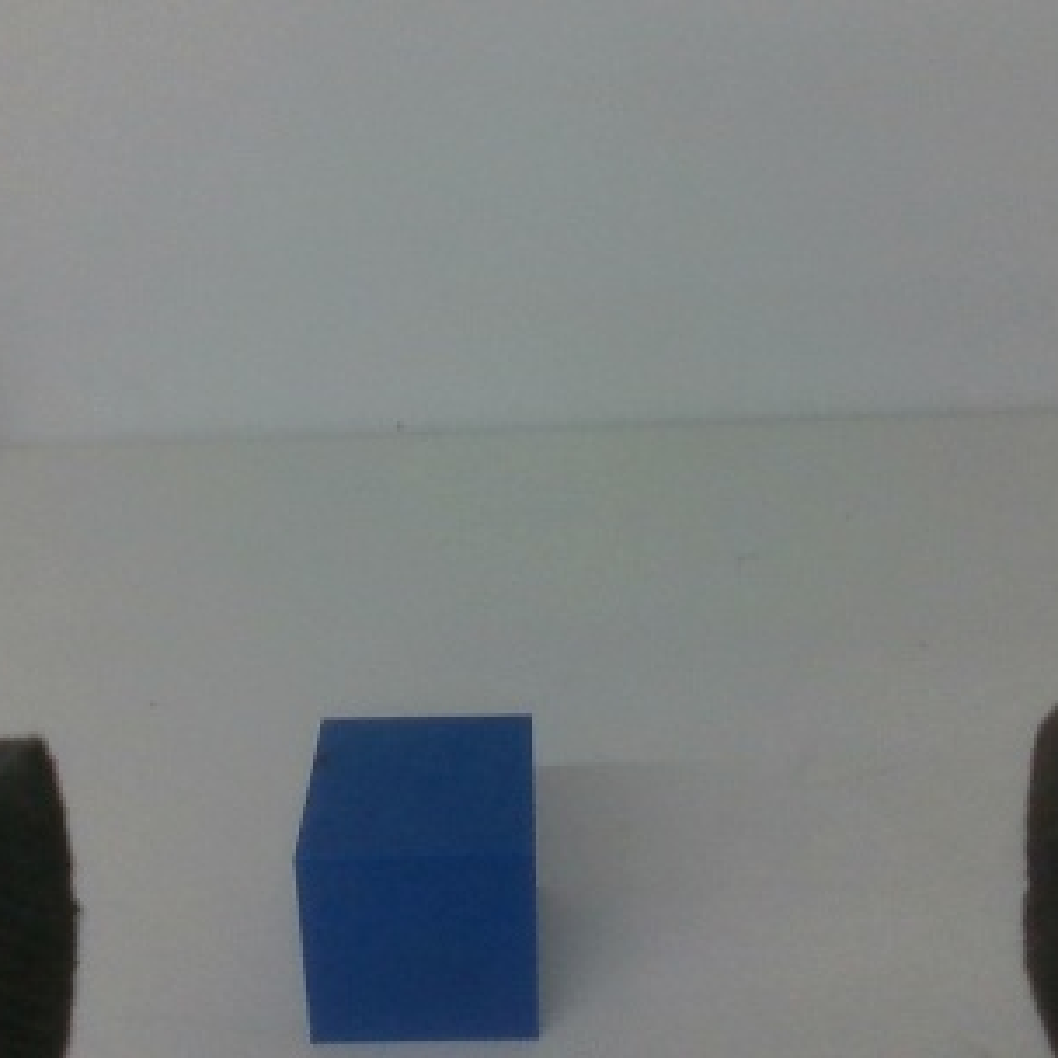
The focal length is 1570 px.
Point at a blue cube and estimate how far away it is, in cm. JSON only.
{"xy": [426, 875], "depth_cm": 32.0}
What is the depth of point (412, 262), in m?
0.619
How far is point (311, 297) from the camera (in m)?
0.624
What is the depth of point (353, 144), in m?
0.599
